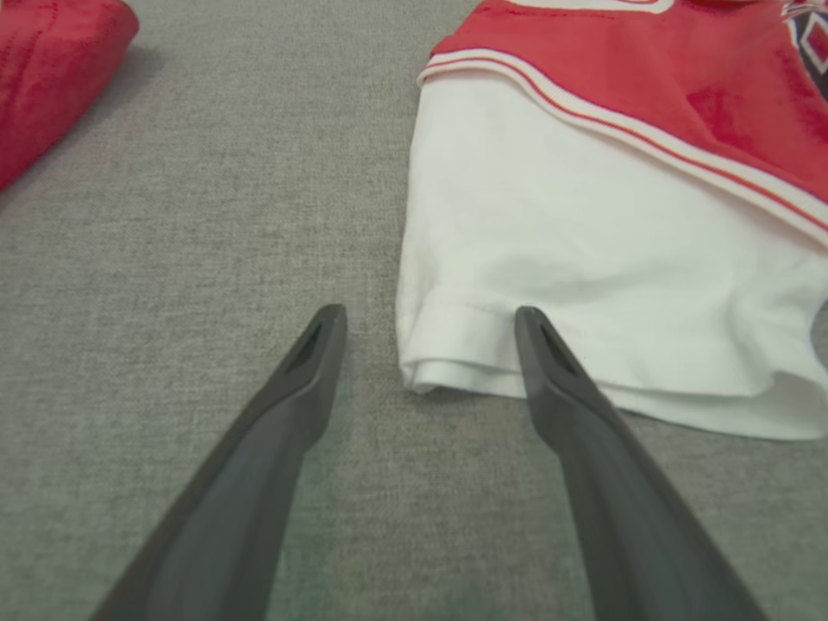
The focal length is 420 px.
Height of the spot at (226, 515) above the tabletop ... 3 centimetres
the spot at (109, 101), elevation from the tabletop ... 0 centimetres
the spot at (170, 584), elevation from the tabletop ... 4 centimetres
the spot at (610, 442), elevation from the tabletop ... 3 centimetres
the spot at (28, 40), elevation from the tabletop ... 3 centimetres
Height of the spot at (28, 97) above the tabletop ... 2 centimetres
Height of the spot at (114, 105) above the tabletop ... 0 centimetres
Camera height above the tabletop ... 10 centimetres
